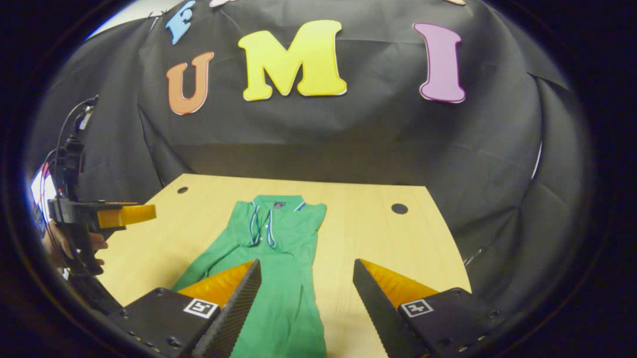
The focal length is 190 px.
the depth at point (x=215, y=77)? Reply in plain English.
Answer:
From the viewpoint of this photo, point (x=215, y=77) is 52.4cm away.
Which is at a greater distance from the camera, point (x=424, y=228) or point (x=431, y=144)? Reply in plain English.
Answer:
In this photo, of point (x=424, y=228) and point (x=431, y=144), the more distant one is point (x=431, y=144).
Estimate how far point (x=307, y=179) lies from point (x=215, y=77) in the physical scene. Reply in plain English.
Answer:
The estimated distance from point (x=307, y=179) to point (x=215, y=77) is 57.6cm.
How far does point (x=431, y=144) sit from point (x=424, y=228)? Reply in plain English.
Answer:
The distance from point (x=424, y=228) to point (x=431, y=144) is 30.5cm.
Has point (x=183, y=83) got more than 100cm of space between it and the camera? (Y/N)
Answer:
N.
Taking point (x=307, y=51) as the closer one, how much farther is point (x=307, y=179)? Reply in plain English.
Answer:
Point (x=307, y=179) sits deeper in the scene than point (x=307, y=51), by 27.4cm.
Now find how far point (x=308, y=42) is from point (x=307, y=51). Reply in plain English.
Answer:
Taking depth into account, point (x=307, y=51) and point (x=308, y=42) are 3.7cm apart.
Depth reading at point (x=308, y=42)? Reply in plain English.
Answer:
Relative to the camera, point (x=308, y=42) sits at a depth of 42.5cm.
